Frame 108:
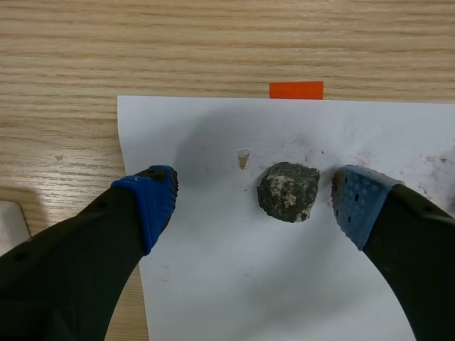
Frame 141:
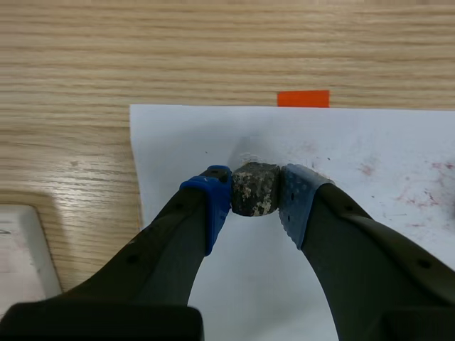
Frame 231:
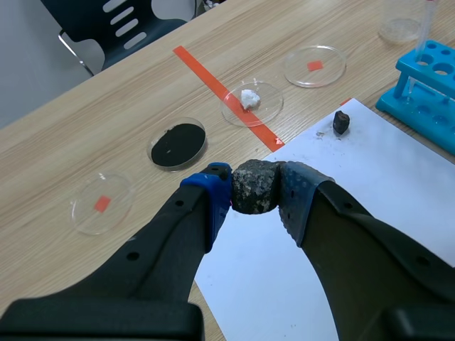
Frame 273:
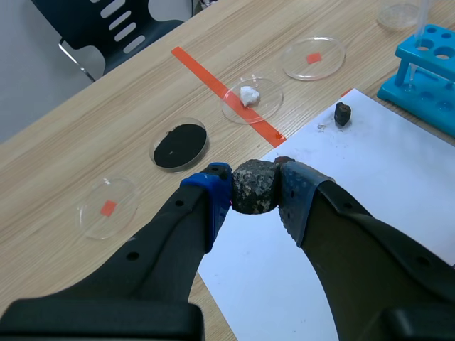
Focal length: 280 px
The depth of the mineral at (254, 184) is 5 inches.
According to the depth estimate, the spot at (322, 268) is 4 inches from the camera.
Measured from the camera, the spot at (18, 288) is 14 inches away.
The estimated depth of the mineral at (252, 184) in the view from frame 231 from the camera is 5 inches.
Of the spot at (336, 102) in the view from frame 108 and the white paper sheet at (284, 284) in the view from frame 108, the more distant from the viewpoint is the white paper sheet at (284, 284) in the view from frame 108.
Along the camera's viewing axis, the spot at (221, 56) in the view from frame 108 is 4 inches out.
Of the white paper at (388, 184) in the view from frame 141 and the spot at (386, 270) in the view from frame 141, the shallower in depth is the spot at (386, 270) in the view from frame 141.
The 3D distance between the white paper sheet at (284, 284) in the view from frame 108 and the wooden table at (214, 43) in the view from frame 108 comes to 5 inches.
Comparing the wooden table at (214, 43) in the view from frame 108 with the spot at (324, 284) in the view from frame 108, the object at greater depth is the spot at (324, 284) in the view from frame 108.
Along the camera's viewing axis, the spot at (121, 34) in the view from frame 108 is 4 inches out.
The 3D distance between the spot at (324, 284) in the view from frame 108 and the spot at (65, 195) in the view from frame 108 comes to 5 inches.
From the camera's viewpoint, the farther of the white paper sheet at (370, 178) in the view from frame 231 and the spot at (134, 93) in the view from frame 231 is the spot at (134, 93) in the view from frame 231.
